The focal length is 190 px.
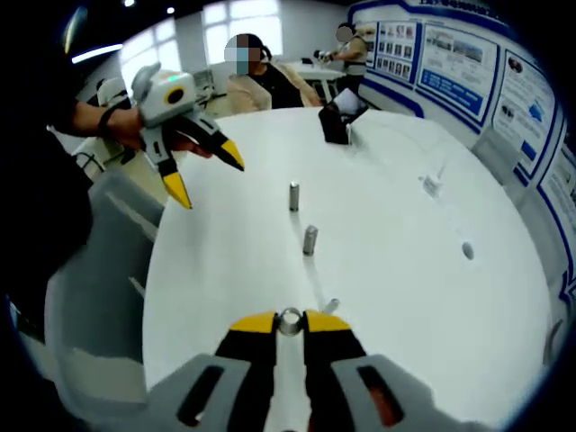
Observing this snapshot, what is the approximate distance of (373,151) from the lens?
441 mm

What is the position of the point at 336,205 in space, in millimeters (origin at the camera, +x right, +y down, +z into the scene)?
(79, -30, 323)

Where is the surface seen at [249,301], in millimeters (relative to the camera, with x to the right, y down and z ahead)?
(-53, 101, 225)

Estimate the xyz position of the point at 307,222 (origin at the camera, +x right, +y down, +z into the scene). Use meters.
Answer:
(0.026, 0.000, 0.302)

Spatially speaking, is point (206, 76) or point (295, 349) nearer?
point (295, 349)

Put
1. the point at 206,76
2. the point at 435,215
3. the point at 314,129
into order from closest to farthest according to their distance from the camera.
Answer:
the point at 435,215, the point at 314,129, the point at 206,76

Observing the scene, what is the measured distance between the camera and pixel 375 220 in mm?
302

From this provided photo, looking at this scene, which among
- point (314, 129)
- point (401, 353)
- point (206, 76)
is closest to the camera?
point (401, 353)

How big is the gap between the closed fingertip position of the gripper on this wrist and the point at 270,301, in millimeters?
111

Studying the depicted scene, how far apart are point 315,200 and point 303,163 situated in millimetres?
115

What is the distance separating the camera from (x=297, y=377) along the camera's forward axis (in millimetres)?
165

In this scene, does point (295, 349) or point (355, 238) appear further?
point (355, 238)

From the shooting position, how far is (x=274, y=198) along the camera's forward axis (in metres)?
0.34

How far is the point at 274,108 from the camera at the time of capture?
83.2 cm

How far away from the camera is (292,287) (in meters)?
0.24

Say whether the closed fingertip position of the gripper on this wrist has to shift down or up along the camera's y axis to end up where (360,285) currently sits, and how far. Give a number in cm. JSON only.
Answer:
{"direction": "down", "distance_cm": 2.4}

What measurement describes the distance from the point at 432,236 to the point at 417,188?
131 mm

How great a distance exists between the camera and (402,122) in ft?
2.00

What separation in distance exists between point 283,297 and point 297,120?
54.6 centimetres

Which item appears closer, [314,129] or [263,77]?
[314,129]

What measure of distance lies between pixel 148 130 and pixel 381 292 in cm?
37.7

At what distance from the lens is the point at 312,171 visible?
38.2 cm

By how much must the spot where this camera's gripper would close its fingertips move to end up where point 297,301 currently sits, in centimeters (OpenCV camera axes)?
(0.4, 3.8, 10.0)

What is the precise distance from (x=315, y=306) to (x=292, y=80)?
3.455 feet

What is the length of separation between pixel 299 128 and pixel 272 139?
106 millimetres

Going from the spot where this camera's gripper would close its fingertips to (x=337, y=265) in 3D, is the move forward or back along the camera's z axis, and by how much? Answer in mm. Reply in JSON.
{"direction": "forward", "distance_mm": 130}

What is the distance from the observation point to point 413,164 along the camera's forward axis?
0.42m
